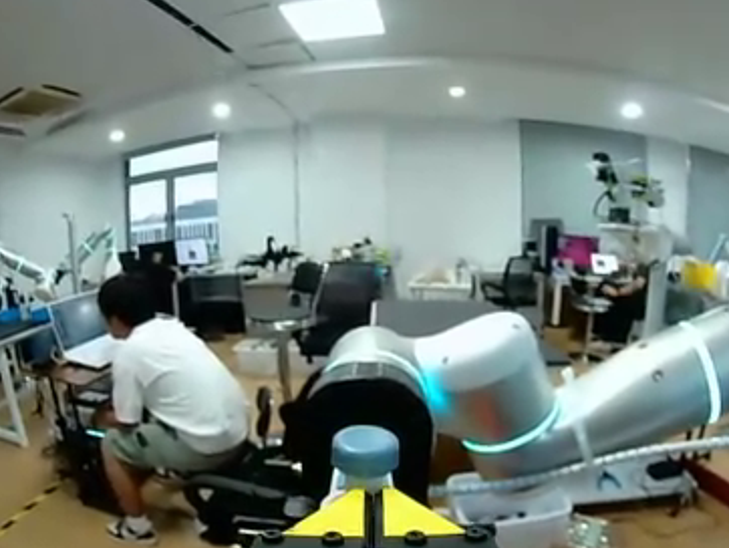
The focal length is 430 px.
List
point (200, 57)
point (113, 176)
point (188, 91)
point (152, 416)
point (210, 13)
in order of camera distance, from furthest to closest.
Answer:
point (113, 176), point (188, 91), point (200, 57), point (210, 13), point (152, 416)

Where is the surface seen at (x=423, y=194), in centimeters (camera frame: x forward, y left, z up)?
(482.5, -67.3, 92.0)

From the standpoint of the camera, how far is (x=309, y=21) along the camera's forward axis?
95.08 inches

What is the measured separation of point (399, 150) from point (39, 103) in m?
3.846

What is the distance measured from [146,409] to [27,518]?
1.054 metres

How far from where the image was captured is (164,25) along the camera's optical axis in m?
2.219

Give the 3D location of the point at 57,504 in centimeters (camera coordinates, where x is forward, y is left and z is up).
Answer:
(149.4, 156.3, -108.2)

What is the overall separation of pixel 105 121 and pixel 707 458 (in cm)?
564.8

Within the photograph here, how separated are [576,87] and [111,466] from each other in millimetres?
4279

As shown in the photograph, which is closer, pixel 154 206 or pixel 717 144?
pixel 717 144

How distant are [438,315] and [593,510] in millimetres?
1216

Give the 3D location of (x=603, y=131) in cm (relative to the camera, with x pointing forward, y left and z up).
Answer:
(449.3, -289.2, 184.7)

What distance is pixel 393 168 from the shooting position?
4.826 metres

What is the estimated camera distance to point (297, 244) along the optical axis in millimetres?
5122

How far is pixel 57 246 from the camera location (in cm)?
424.4

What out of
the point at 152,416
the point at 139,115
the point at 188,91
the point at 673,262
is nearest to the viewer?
the point at 152,416

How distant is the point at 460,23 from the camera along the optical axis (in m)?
2.550

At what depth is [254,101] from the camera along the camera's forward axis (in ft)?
13.064

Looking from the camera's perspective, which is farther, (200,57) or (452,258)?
(452,258)

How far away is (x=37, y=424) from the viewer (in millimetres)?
2300

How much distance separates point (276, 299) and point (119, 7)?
2.625m

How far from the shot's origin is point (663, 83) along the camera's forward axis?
2.834m
